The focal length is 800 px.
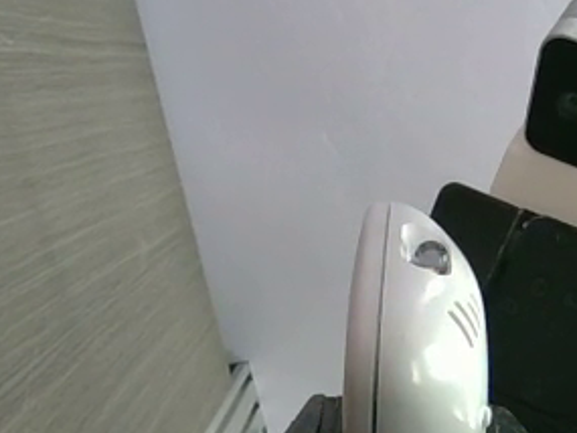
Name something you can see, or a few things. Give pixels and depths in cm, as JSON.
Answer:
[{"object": "remote control", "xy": [399, 338], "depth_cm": 9.9}]

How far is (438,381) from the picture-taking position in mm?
98

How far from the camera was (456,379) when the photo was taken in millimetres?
100

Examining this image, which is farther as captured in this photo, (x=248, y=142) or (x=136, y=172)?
(x=248, y=142)

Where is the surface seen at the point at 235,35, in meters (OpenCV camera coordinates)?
(-0.042, -0.152, 0.721)

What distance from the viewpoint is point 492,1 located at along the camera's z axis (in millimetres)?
687

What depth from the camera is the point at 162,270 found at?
0.627m

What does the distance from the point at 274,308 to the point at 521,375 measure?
0.559 meters

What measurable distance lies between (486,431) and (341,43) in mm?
619

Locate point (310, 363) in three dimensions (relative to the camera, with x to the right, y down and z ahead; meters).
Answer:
(0.021, 0.141, 0.761)

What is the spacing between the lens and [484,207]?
0.685 feet

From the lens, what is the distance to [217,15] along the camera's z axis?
2.362 feet

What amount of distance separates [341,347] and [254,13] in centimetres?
30.7

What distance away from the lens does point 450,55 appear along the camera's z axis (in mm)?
698

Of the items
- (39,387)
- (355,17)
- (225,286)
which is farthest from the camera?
(225,286)

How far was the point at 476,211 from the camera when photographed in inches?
8.24

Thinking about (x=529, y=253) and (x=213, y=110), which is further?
(x=213, y=110)

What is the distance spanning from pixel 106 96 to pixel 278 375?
0.314 meters
